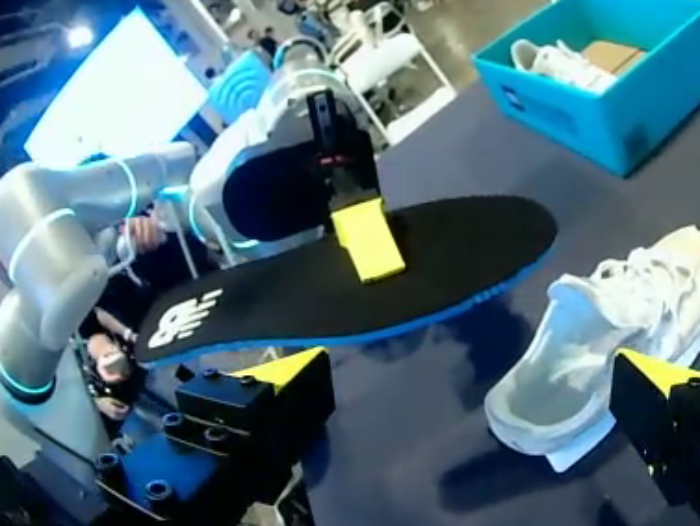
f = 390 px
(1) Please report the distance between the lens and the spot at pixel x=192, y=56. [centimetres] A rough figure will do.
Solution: Its depth is about 540 cm.
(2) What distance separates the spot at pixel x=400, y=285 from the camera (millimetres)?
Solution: It's 175 mm away.
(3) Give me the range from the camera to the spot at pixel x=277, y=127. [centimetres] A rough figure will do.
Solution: It's 29 cm away.
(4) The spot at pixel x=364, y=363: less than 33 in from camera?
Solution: Yes
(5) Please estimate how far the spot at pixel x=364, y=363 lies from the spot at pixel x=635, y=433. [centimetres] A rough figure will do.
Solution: I'd say 53 cm.
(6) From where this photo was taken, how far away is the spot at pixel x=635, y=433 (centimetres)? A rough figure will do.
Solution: Around 8 cm.
